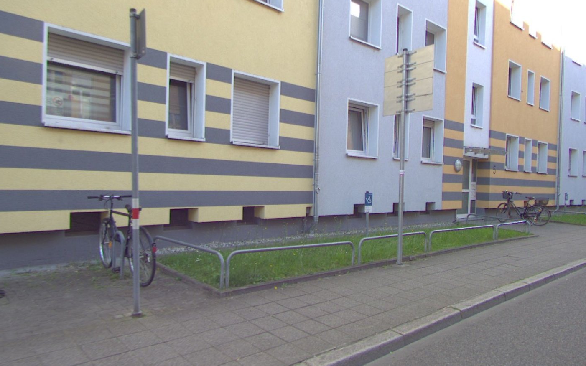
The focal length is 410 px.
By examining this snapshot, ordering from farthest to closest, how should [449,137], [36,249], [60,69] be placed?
[449,137], [60,69], [36,249]

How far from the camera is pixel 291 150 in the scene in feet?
29.4

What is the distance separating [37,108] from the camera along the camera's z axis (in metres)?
5.41

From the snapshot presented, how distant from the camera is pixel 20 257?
5449 mm

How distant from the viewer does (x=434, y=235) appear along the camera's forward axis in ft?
31.9

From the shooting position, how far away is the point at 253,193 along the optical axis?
27.0 ft

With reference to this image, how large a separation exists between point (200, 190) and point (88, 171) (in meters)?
1.98

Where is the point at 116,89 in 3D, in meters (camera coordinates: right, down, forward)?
(-2.86, -1.46, 6.54)

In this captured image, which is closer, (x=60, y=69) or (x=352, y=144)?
(x=60, y=69)

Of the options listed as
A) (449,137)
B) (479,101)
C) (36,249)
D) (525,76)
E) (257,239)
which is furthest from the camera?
(525,76)

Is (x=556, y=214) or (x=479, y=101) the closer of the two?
(x=479, y=101)

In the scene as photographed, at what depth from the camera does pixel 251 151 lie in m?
8.17

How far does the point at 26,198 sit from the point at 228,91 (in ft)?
12.5

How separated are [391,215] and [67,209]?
858cm

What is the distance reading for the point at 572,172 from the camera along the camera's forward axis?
2148cm

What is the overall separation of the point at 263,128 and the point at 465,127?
8.31 metres

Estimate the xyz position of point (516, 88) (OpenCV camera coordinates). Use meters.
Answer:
(9.03, -3.70, 17.49)

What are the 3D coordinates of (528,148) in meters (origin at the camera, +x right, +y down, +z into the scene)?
(10.03, -1.41, 18.47)

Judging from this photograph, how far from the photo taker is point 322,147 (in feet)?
31.8

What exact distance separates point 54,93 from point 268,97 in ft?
13.7

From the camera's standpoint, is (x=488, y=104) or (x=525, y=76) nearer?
(x=488, y=104)

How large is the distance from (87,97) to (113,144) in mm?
886

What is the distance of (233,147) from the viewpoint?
785cm
